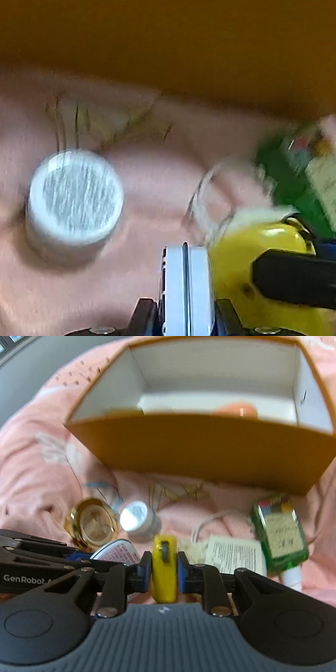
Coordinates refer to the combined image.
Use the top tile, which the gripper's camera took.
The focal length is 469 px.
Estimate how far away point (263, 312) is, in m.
0.179
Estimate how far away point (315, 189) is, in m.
0.269
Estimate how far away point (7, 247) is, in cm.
19.2
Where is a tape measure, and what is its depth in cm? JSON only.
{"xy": [251, 264], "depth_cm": 17.5}
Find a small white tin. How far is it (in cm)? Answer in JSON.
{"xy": [186, 314], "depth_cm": 12.9}
